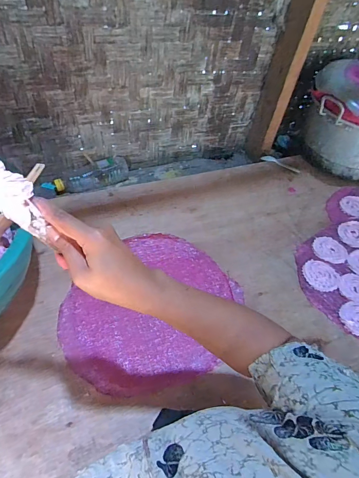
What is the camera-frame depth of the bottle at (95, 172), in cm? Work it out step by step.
Edges: (64, 184), (127, 165)
Real size across the line of sight: about 20.9 cm
Apparent size = sqrt((127 - 64)^2 + (184 - 165)^2) = 66 px
Focal length: about 320 px
Distance = focal length * real size / apparent size = 320 * 20.9 / 66 = 101.3 cm
